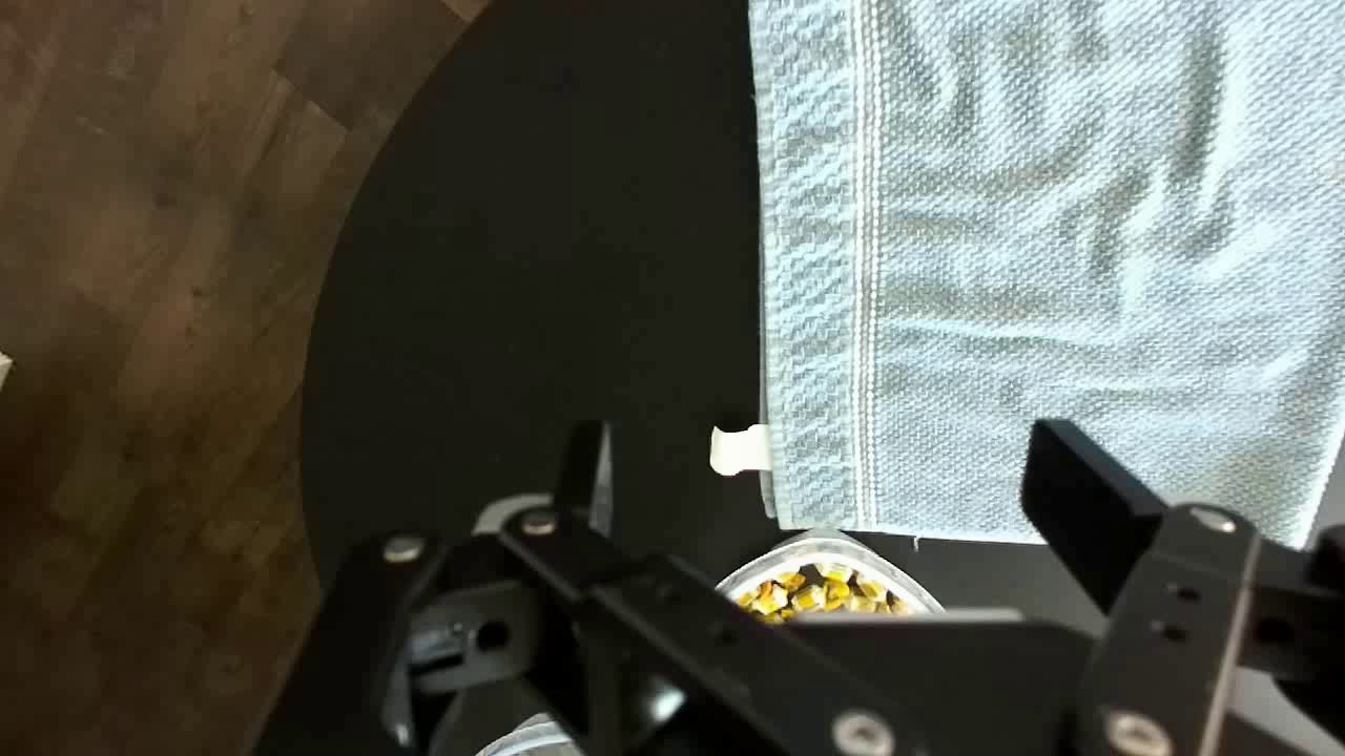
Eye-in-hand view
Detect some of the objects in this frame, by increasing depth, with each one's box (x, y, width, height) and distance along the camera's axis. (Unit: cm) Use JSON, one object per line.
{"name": "light blue towel", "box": [749, 0, 596, 545], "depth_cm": 41.9}
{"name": "clear plastic container", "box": [717, 528, 227, 86], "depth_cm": 49.4}

